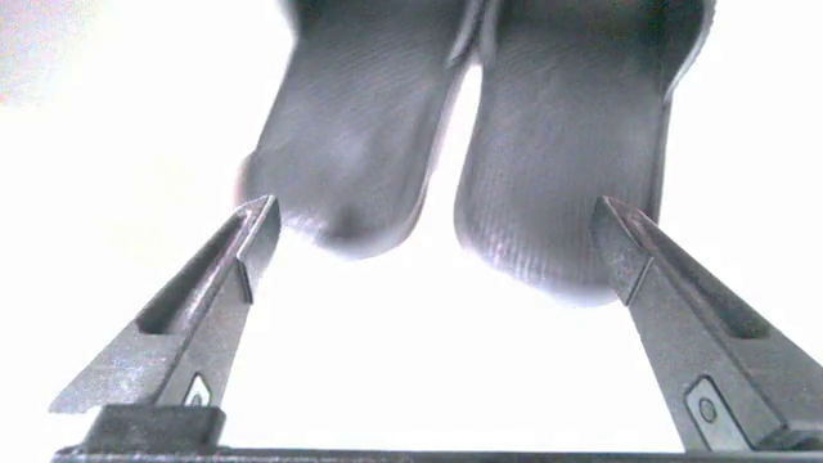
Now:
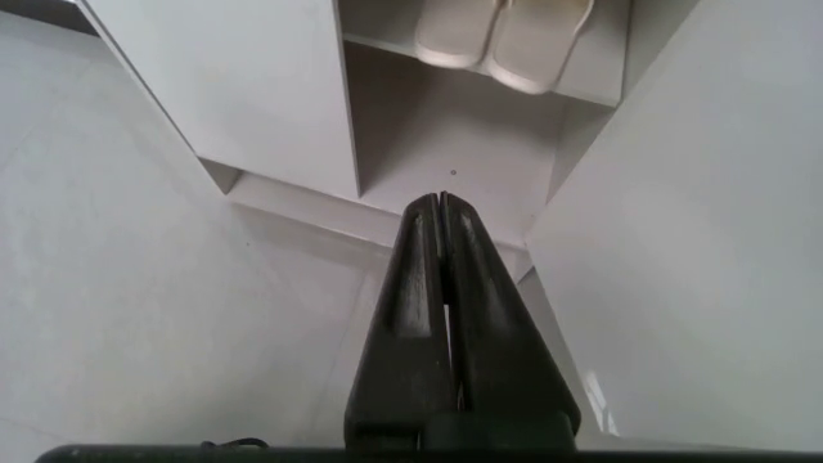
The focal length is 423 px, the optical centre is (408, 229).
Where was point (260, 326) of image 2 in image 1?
out of view
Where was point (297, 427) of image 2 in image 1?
out of view
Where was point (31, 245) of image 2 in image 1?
out of view
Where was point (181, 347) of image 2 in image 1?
out of view
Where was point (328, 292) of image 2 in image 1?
out of view
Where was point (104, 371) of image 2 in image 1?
out of view
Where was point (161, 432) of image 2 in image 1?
out of view
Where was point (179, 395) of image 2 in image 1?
out of view
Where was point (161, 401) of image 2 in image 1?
out of view
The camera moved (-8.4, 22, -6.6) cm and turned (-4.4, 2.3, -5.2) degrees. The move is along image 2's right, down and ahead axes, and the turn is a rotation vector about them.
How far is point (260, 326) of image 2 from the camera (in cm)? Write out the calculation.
Same point in image 1: out of view, so can't triangulate
Estimated depth ≈ 75.4 cm
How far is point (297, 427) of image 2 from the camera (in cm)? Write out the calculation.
Same point in image 1: out of view, so can't triangulate
Estimated depth ≈ 69.6 cm
